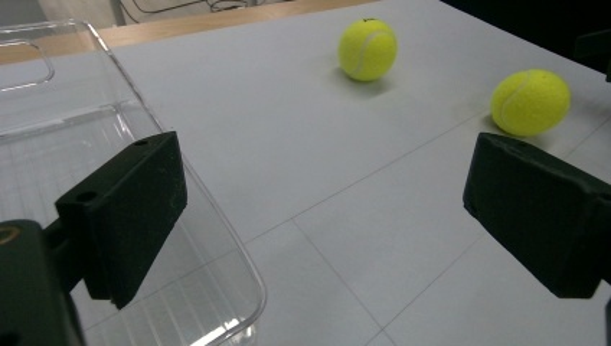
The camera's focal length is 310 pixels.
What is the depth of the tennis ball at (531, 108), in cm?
30.0
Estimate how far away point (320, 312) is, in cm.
18.3
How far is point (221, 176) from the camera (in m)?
0.242
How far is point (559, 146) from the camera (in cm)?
33.3
